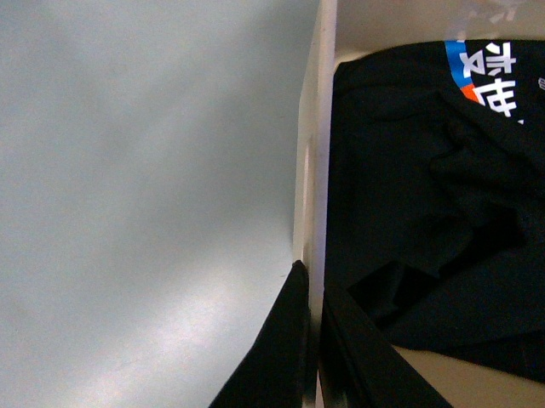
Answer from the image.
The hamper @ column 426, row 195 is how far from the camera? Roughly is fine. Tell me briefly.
10 in, roughly.
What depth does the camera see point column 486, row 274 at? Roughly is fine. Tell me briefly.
The depth is 10 in.
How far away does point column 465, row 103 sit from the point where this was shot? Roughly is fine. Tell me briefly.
I'd say 10 in.
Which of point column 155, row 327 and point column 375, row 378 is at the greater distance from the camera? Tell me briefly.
Point column 155, row 327 is farther.
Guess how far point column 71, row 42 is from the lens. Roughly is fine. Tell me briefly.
Point column 71, row 42 sits about 12 in away.
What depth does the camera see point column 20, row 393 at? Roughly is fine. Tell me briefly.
Its depth is about 14 in.
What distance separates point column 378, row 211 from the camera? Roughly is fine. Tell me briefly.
I'd estimate 10 in.
